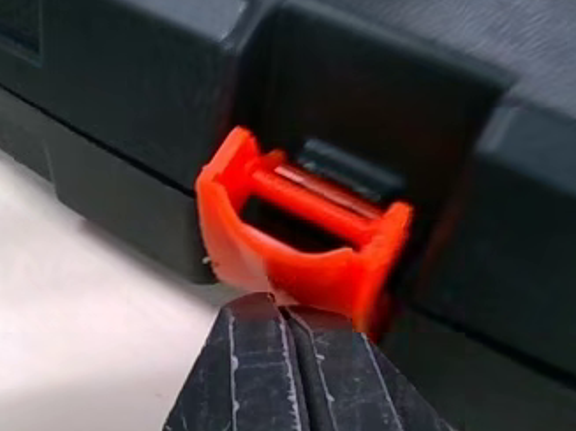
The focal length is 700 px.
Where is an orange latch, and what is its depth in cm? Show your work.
Location: (339, 278)
Edges: (195, 187), (387, 276)
Apparent size = sqrt((387 - 195)^2 + (276 - 187)^2) = 212 px
True size ≈ 3.0 cm
Distance = focal length * true size / apparent size = 700 * 3.0 / 212 = 9.9 cm
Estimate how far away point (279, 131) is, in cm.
10.6
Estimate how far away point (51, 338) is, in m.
0.128
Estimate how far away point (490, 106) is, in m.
0.088
